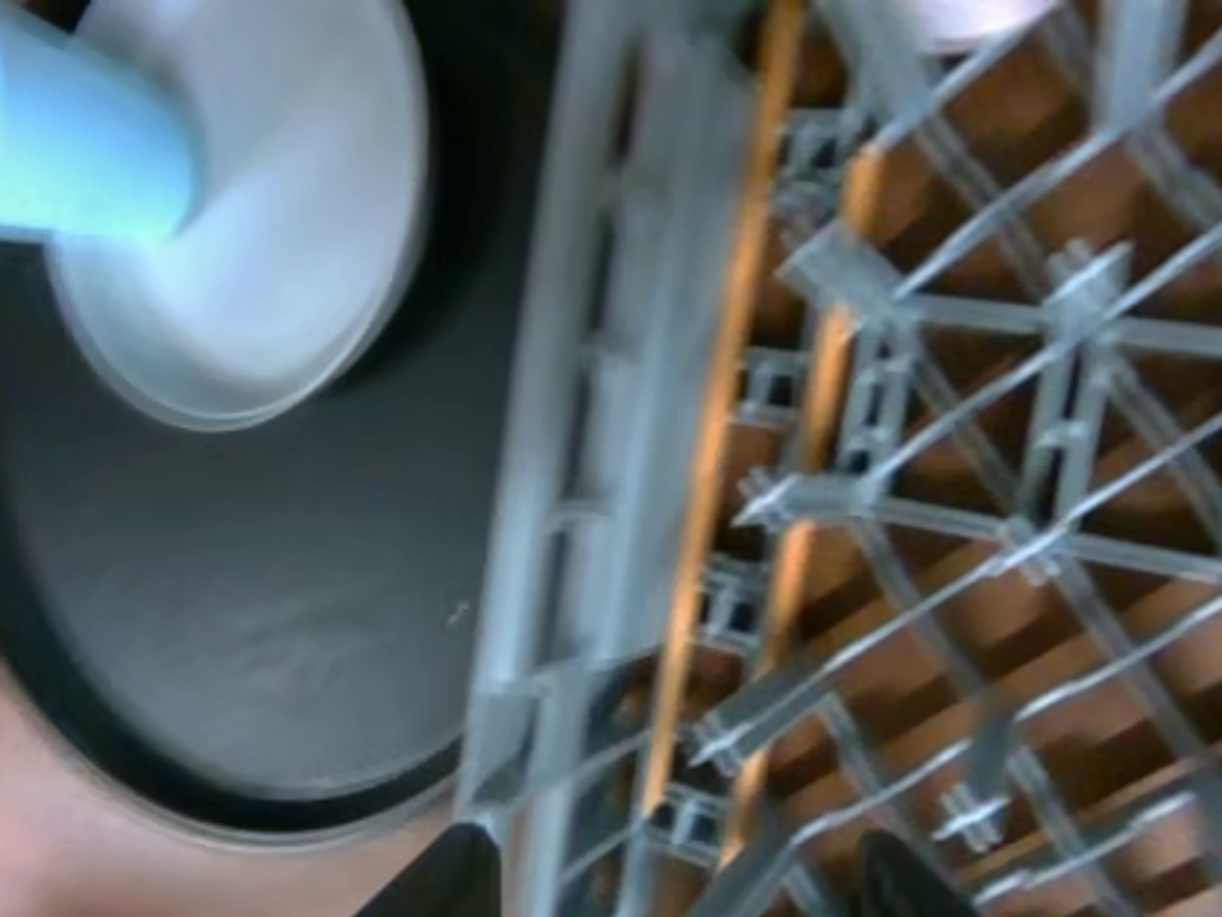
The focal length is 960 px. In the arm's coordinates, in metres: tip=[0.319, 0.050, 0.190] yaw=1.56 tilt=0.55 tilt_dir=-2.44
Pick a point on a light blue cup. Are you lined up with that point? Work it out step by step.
Light blue cup: at (24, 145)
Going straight down, the gripper lands at: (917, 635)
Gap right in the picture ≈ -0.270 m
Gap up in the picture ≈ 0.151 m
Picture right, in the arm's axes = (cos(yaw), sin(yaw)) = (cos(1.56), sin(1.56)) = (0.011, 1.000)
Picture up, in the arm's axes = (-sin(yaw), cos(yaw)) = (-1.000, 0.011)
Move = gap right × picture right + gap up × picture up = -0.270 × (0.011, 1.000) + 0.151 × (-1.000, 0.011) = (-0.154, -0.268) m
Goal = tip + move = (0.319, 0.050) + (-0.154, -0.268) = (0.165, -0.218) m
Distance to move = √((-0.154)² + (-0.268)²) = 0.309 m
Lined up (within 0.02 m)? 0.309 ≥ 0.02, so no
